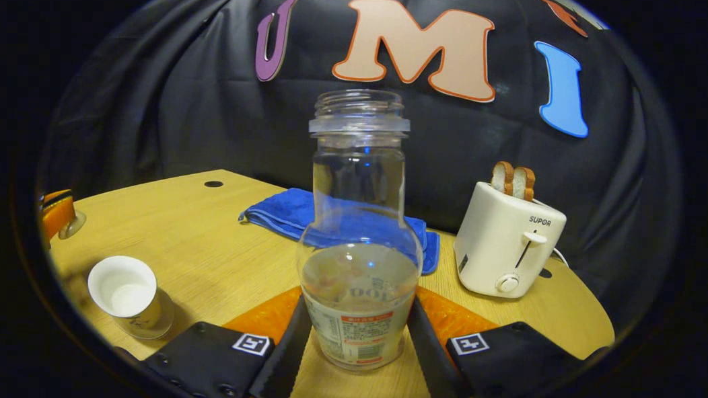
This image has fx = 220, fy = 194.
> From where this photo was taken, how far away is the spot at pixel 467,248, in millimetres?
I'd say 297 mm.
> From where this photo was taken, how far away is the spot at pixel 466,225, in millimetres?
I'd say 351 mm.
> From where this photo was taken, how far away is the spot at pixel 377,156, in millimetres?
I'd say 77 mm.
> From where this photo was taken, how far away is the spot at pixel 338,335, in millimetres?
I'd say 85 mm.
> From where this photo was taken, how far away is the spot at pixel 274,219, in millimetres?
I'd say 386 mm.
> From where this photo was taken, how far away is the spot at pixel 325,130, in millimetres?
I'd say 78 mm.
